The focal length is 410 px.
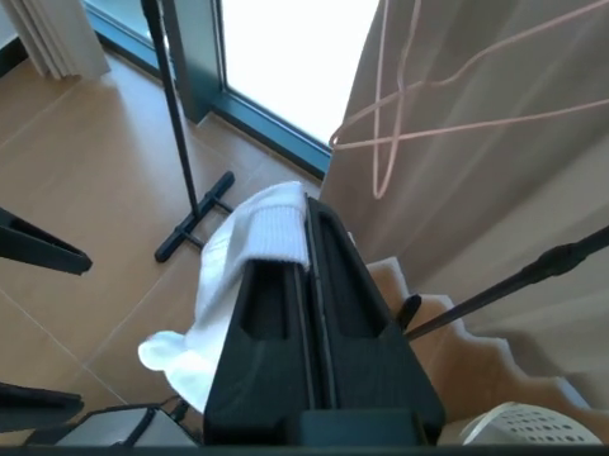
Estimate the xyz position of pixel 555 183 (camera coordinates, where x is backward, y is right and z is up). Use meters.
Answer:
(-0.724, 0.416, 0.075)

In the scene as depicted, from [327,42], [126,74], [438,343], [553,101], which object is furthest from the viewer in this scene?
[126,74]

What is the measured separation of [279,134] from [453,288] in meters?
0.778

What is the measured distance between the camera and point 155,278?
1.320 m

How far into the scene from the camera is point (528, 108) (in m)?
0.669

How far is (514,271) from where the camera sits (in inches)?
41.03

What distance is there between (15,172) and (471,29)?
1504 mm

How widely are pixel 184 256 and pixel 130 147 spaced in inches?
19.57

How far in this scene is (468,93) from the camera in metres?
0.698

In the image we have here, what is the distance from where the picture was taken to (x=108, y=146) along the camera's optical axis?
149.4 centimetres

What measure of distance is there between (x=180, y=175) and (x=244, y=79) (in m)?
0.421

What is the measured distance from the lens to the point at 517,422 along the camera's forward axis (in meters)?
1.124

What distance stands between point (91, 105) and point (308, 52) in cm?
92.5

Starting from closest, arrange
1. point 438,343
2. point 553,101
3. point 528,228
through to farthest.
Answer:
1. point 553,101
2. point 528,228
3. point 438,343

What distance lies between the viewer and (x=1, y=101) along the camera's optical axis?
1503mm

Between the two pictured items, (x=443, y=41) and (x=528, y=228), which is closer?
(x=443, y=41)

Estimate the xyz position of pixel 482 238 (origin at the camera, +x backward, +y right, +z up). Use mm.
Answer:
(-952, 393, -24)

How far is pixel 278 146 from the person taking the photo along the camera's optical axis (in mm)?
1497

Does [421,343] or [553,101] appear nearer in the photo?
[553,101]

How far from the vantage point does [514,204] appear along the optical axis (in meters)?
0.826

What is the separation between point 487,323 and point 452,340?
155 mm

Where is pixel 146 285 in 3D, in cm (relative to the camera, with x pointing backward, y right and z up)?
(-130.6, -51.6, -18.9)

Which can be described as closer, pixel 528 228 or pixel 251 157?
pixel 528 228
